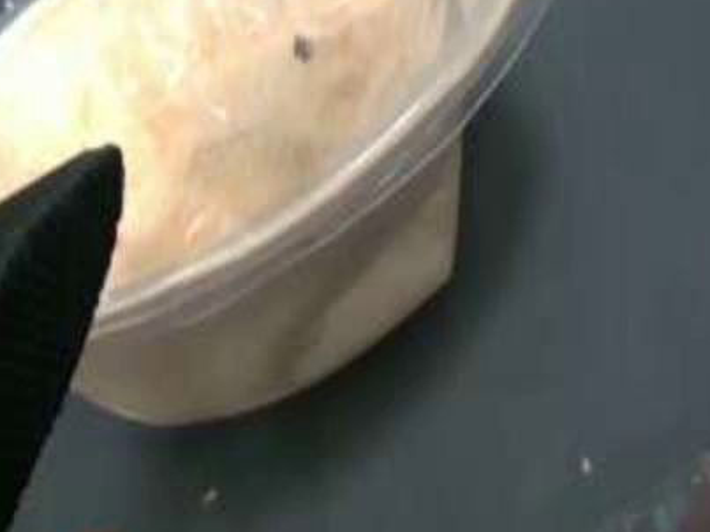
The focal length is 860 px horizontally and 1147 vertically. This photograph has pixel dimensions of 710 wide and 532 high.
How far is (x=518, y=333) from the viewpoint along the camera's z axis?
0.199 meters

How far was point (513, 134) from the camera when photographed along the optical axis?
0.234 m

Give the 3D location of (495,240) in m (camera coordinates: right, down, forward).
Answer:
(0.036, -0.005, 0.218)

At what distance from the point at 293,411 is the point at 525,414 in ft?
0.213

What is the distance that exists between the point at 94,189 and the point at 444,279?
4.83 inches

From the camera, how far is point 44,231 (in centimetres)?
10.0

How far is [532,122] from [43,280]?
0.161 metres

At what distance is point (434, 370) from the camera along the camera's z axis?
207 mm

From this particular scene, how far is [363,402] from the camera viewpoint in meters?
0.213

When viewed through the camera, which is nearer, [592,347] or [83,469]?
[592,347]

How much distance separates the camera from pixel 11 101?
0.939 ft

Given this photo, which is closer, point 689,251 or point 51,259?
point 51,259

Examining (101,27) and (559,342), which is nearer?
(559,342)

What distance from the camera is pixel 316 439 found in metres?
0.216

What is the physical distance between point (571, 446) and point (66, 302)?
110 millimetres

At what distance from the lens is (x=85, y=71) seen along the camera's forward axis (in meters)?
0.294

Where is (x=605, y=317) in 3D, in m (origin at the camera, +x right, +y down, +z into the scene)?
(0.056, 0.008, 0.189)
